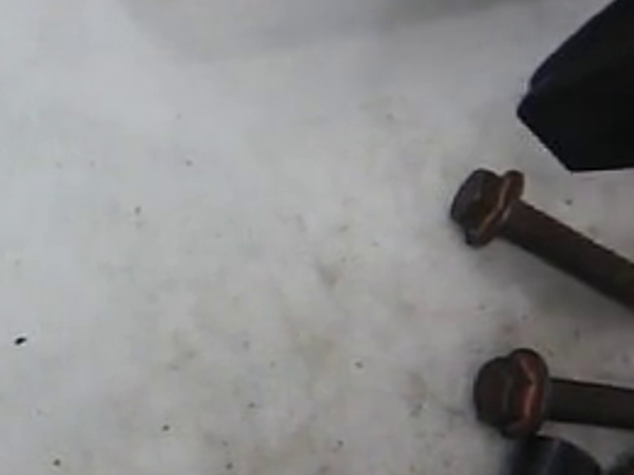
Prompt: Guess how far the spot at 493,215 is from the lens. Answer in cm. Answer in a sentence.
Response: The spot at 493,215 lies at roughly 28.9 cm from the camera.

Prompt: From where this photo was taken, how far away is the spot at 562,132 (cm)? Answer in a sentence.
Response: Looking through the camera, the spot at 562,132 is about 26.0 cm away.

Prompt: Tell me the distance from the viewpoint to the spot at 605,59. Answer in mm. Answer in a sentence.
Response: Relative to the camera, the spot at 605,59 sits at a depth of 239 mm.

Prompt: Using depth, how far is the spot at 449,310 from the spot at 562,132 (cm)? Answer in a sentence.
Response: The spot at 449,310 and the spot at 562,132 sit about 5.1 cm from each other.

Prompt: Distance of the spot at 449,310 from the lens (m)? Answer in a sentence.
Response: Looking through the camera, the spot at 449,310 is about 0.287 m away.

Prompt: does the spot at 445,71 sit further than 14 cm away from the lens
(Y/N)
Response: Y

